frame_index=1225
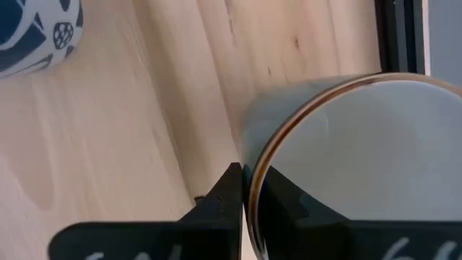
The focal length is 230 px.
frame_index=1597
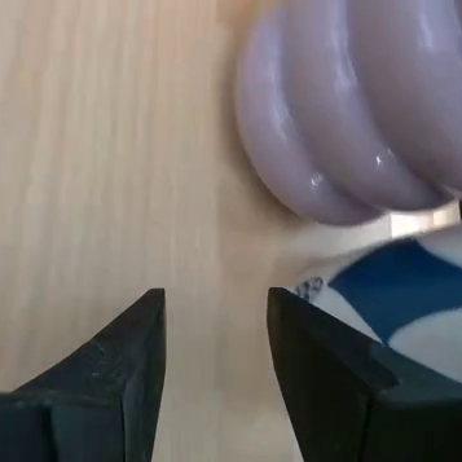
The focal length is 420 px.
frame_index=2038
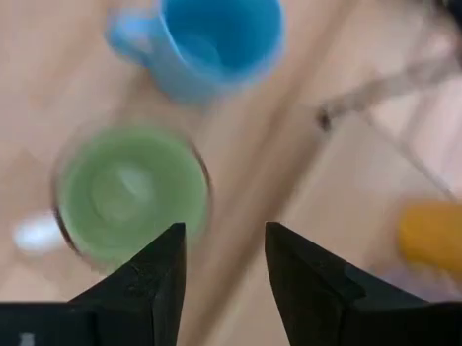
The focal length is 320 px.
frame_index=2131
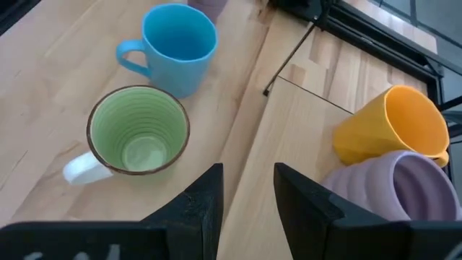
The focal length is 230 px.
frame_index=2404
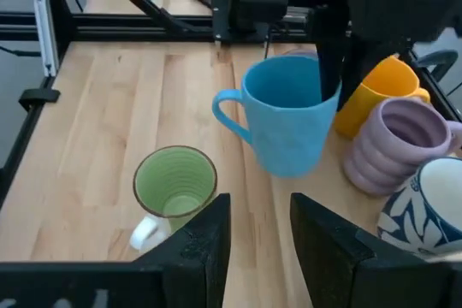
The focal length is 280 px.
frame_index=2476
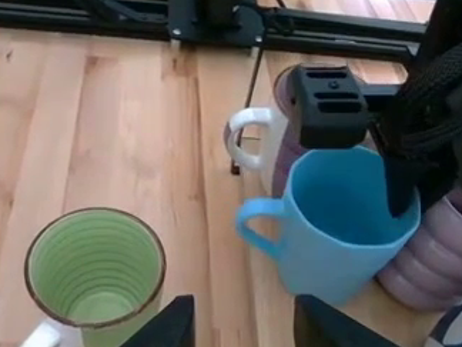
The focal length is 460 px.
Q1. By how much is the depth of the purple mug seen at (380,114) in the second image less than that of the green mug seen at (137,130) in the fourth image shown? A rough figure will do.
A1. 17 cm

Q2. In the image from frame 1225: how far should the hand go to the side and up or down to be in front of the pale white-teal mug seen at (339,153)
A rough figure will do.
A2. 5 cm to the right / 0 cm up

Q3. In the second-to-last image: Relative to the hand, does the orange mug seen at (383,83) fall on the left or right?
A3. right

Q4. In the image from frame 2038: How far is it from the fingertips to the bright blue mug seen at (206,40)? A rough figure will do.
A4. approx. 23 cm

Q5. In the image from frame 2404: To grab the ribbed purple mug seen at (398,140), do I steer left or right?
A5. right

